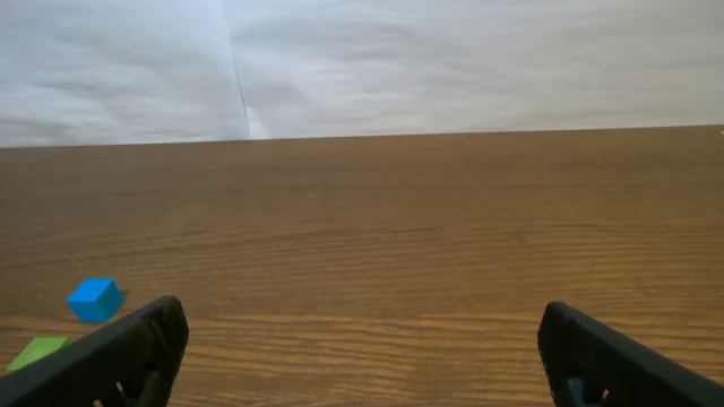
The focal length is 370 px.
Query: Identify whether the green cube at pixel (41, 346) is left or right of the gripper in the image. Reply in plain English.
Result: For alignment with the green cube at pixel (41, 346), the direction of travel is left.
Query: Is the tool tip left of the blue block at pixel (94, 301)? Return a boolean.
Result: False
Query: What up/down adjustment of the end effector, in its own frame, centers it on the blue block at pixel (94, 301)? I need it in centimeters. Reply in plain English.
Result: The TCP, moving up or down in the gripper's own frame to center on the blue block at pixel (94, 301), needs to go 14.2 cm down.
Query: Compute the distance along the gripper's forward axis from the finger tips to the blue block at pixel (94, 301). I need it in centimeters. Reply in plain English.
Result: The gripper's remaining advance to be level with the blue block at pixel (94, 301) is 15.7 cm.
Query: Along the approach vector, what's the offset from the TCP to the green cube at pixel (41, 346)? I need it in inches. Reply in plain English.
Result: Depth-wise, along the approach, the green cube at pixel (41, 346) lies in front of the fingers by 4.3 in.
